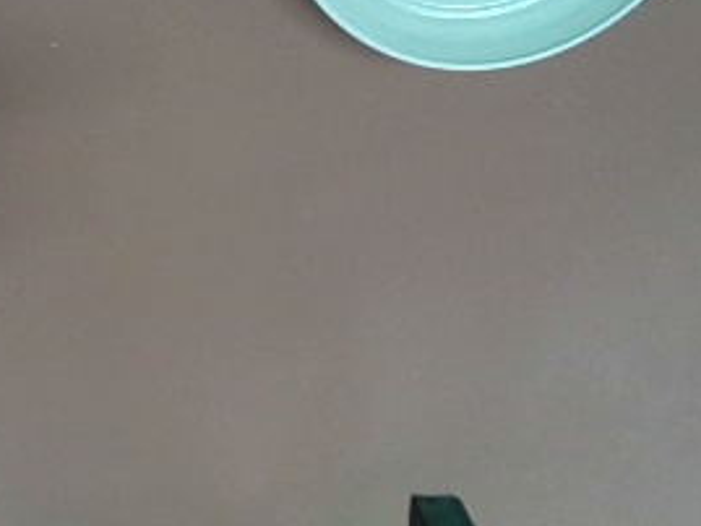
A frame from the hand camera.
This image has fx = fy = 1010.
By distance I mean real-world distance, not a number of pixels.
[INFO] straight-line distance the spot at pixel [324, 443] to the spot at pixel [595, 358]: 16.6cm
[INFO] depth of the spot at pixel [392, 82]: 48.8cm
[INFO] the spot at pixel [324, 443] z-depth: 62.2cm
[INFO] farther object (the spot at pixel [598, 89] | the spot at pixel [595, 358]): The spot at pixel [595, 358]
[INFO] distance between the spot at pixel [598, 89] and the spot at pixel [311, 277]: 17.3cm
[INFO] the spot at pixel [410, 214] depth estimate: 53.7cm
